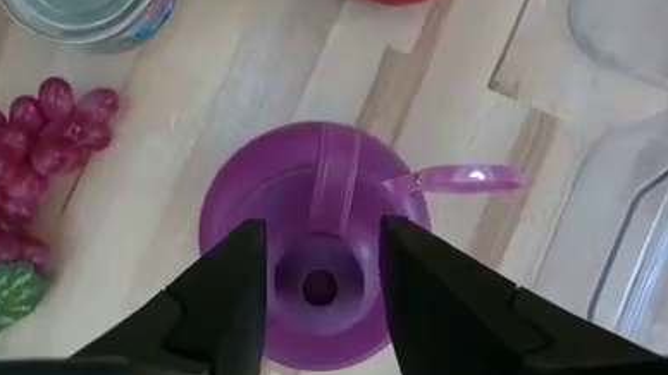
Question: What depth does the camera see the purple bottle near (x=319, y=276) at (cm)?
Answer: Roughly 11.1cm from the viewpoint.

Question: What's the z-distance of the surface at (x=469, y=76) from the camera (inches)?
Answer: Roughly 11.9in.

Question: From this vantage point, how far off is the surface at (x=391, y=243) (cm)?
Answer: That's 9.8cm.

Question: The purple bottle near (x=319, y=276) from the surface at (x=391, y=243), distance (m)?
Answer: About 0.020m, straight-line.

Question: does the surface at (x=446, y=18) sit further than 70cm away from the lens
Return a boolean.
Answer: false

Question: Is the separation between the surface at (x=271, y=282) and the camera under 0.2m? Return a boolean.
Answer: true

